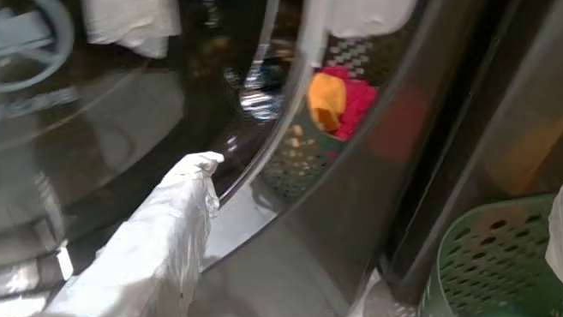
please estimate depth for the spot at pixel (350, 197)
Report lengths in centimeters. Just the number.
45.0
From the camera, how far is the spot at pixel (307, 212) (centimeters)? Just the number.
43.8
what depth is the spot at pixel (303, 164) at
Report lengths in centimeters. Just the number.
38.4
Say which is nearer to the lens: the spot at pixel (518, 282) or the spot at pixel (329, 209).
spot at pixel (329, 209)
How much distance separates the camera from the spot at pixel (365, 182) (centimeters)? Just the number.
43.9
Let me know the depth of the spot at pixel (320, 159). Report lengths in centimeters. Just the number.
38.6
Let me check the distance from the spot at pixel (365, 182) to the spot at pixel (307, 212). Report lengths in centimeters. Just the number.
5.2
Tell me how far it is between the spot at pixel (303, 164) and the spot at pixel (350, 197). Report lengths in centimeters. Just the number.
8.2
